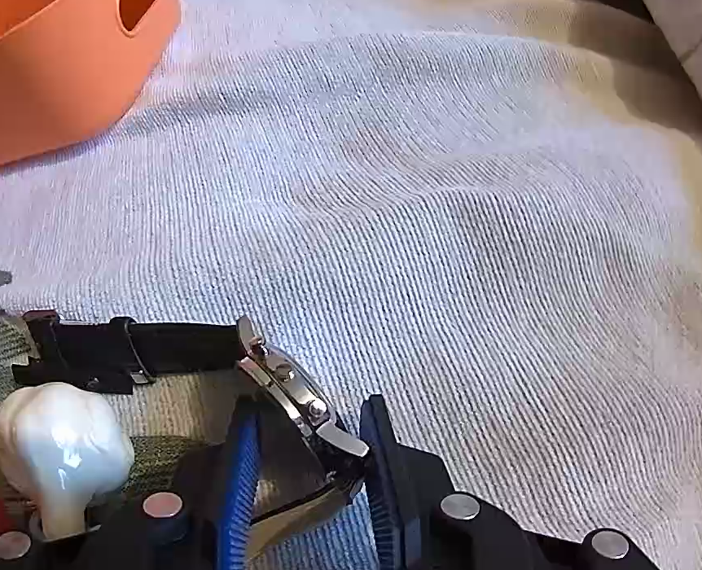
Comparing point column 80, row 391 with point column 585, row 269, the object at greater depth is point column 585, row 269.
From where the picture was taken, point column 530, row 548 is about 7 cm away.
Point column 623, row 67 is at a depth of 20 cm.
